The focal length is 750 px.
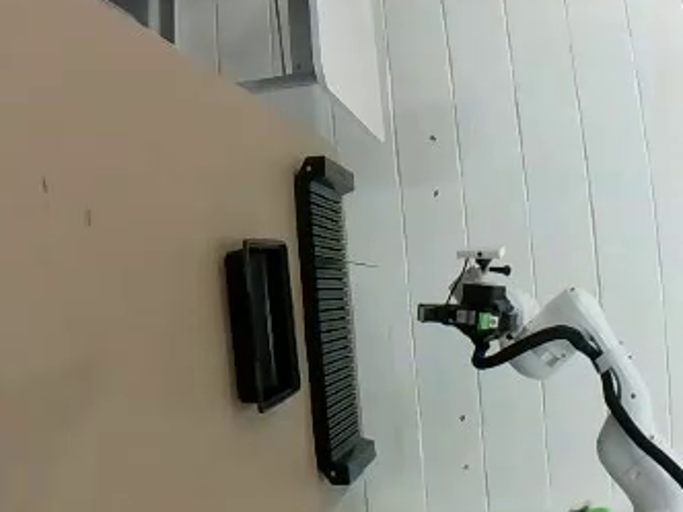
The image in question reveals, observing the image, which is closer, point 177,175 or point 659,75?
point 177,175

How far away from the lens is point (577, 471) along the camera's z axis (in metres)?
2.12

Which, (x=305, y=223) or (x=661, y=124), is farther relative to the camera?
(x=661, y=124)

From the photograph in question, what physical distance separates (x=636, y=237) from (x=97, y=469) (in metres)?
1.92

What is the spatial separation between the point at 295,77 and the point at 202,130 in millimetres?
817

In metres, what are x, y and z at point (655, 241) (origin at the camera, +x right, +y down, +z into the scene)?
(0.936, -0.053, 2.091)

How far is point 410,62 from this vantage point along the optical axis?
7.546 feet

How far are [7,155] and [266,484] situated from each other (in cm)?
53.5

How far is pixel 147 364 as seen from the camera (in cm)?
62.0

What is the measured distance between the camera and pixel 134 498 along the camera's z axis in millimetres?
571

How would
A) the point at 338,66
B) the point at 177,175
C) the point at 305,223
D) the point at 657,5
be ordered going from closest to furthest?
the point at 177,175, the point at 305,223, the point at 338,66, the point at 657,5

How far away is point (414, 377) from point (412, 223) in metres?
0.48

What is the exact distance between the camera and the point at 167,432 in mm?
642

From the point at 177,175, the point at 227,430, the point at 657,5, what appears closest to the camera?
the point at 177,175

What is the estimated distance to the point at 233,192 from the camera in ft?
2.78

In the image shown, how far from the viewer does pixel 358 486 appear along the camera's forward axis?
7.538 ft

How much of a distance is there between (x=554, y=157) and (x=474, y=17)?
1.684 ft

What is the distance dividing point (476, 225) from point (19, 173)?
6.126ft

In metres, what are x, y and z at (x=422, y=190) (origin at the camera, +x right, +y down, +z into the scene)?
(0.249, -0.205, 2.280)

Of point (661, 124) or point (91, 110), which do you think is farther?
point (661, 124)

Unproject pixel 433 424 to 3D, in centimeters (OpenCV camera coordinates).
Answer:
(28.1, 52.1, 224.4)

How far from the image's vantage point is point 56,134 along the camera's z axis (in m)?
0.52

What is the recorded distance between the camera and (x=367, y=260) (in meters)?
2.32
